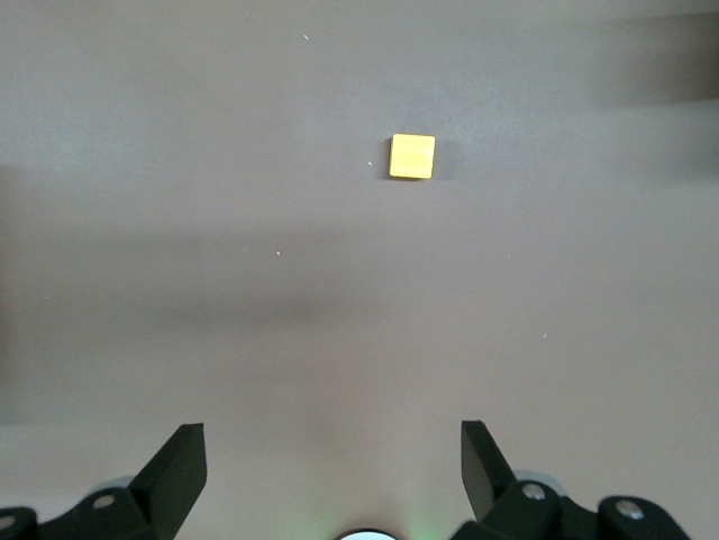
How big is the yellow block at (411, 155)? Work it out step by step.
Physical size: about 4.9 cm
Opposite edges: (410, 177), (413, 135)
Size in pixels = sqrt((413 - 410)^2 + (177 - 135)^2) = 42 px
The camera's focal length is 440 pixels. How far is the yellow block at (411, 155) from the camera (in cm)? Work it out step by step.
Distance = focal length * physical size / size in pixels = 440 * 4.9 / 42 = 51.3 cm
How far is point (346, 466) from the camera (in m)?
0.671
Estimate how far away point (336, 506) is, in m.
0.690
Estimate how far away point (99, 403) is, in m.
0.658
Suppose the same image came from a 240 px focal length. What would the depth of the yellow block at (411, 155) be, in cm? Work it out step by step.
Distance = focal length * physical size / size in pixels = 240 * 4.9 / 42 = 28.0 cm
